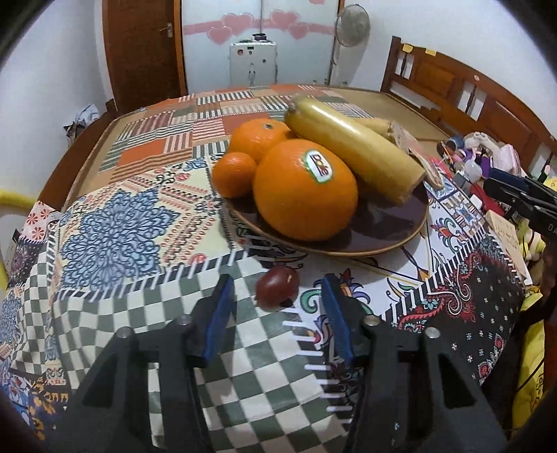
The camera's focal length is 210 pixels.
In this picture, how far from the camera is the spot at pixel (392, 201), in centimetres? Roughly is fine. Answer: about 13cm
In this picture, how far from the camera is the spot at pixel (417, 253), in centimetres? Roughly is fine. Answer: about 15cm
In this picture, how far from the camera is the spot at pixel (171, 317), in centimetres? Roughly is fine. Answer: about 12cm
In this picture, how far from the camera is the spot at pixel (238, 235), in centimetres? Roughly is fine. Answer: about 16cm
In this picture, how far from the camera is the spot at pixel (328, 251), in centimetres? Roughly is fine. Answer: about 12cm
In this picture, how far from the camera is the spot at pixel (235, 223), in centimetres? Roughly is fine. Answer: about 17cm
